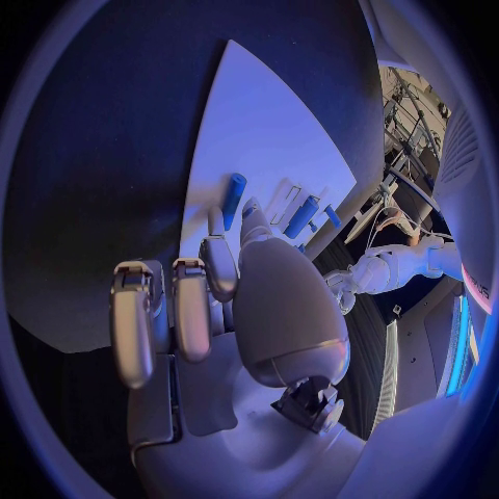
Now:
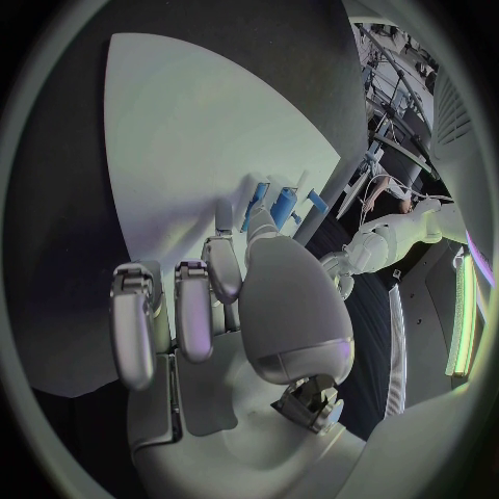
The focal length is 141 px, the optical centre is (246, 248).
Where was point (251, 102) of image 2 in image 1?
[299, 124]
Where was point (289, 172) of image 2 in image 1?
[314, 184]
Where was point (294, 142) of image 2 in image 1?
[322, 161]
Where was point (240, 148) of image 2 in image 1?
[286, 155]
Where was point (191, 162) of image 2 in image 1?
[253, 155]
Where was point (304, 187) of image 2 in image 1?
[323, 200]
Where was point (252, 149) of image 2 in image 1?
[293, 158]
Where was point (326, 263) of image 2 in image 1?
[331, 278]
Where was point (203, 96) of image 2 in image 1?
[272, 110]
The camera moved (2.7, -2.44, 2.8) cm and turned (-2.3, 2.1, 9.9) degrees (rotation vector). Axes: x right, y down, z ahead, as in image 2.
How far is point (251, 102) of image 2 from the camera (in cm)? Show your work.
In image 1: (299, 124)
Lens distortion: too large to triangulate
Estimated depth ≈ 8.1 cm
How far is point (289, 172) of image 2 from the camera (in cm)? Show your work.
In image 1: (314, 184)
Lens distortion: too large to triangulate
Estimated depth ≈ 16.7 cm
